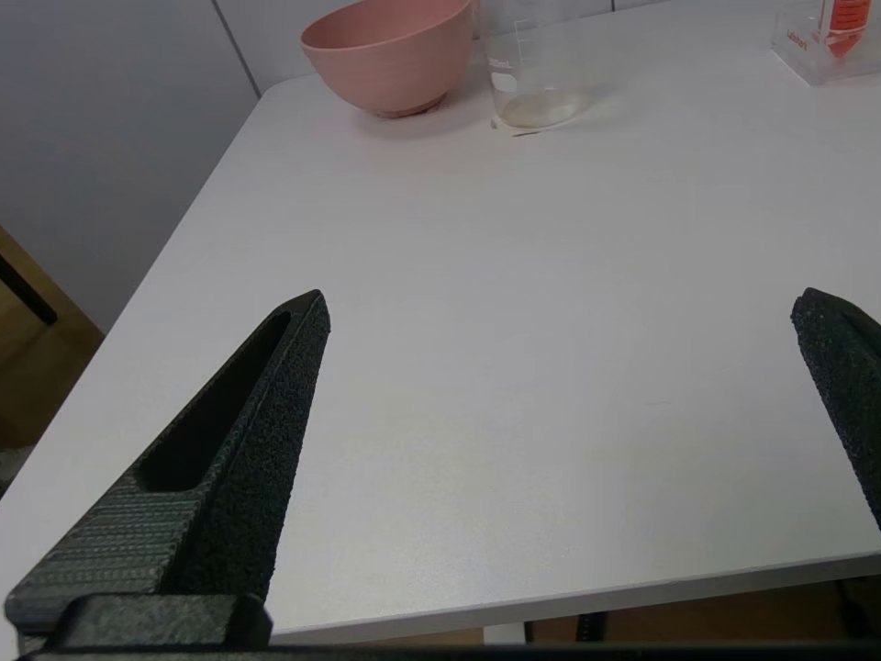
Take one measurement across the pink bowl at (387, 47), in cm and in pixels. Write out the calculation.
Actual span ~ 12.8 cm
Edge pixels: (308, 58), (468, 58)
Apparent span = 468 - 308 = 160 px
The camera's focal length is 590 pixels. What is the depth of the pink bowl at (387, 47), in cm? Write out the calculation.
Depth = focal length * actual span / apparent span = 590 * 12.8 / 160 = 47.2 cm
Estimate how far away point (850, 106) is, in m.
0.391
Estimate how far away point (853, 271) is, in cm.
29.0
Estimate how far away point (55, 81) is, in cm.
64.5
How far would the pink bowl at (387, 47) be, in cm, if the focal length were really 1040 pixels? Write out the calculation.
Depth = focal length * actual span / apparent span = 1040 * 12.8 / 160 = 83.2 cm
